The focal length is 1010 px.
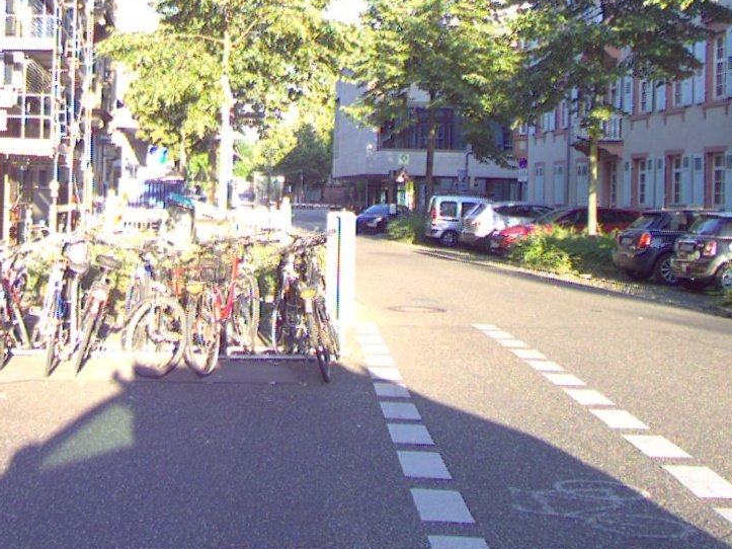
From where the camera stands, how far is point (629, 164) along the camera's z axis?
1510 inches

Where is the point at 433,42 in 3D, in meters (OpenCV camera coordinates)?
(2.40, -8.29, 38.21)

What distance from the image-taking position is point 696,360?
992cm

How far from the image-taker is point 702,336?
1169cm

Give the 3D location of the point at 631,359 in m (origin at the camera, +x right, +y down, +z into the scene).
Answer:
(2.29, 0.70, 9.98)

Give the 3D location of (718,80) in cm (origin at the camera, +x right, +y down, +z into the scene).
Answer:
(1001, -558, 3238)

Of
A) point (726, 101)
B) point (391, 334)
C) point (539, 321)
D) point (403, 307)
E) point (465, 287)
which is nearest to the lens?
point (391, 334)

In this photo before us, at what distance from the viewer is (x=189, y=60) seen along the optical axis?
12749 mm

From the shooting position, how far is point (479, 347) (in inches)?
402

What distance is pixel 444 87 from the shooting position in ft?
129

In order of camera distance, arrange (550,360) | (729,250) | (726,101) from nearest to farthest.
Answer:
1. (550,360)
2. (729,250)
3. (726,101)

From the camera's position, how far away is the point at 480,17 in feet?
130

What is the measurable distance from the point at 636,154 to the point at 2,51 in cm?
2411

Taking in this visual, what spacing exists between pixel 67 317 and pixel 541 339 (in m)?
4.89

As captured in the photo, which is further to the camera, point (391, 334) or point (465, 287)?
point (465, 287)

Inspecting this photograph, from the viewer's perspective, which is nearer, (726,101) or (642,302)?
(642,302)

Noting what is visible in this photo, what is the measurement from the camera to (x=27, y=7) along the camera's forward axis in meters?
19.9

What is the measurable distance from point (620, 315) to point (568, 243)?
38.6 feet

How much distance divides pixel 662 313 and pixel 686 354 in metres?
4.08

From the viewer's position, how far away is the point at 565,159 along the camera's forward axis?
44319mm

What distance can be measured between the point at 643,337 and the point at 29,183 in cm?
1860

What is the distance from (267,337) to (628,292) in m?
9.43

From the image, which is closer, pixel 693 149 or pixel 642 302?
pixel 642 302
